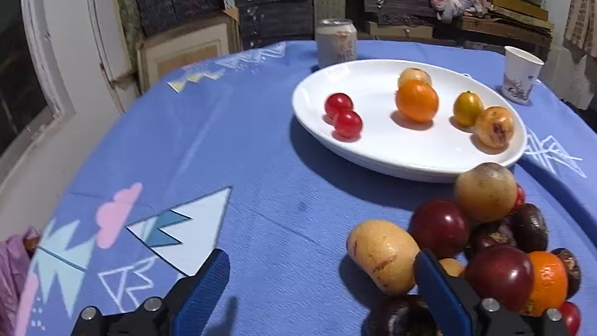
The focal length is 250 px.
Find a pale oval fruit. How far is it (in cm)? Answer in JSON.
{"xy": [382, 261], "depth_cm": 11.5}
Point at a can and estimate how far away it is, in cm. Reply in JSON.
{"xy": [336, 41], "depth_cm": 33.5}
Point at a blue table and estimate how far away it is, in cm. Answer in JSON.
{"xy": [242, 169], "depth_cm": 22.6}
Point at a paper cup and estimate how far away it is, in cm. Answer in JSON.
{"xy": [520, 79], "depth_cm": 28.3}
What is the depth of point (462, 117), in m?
0.23
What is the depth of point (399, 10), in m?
1.03
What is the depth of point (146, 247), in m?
0.17
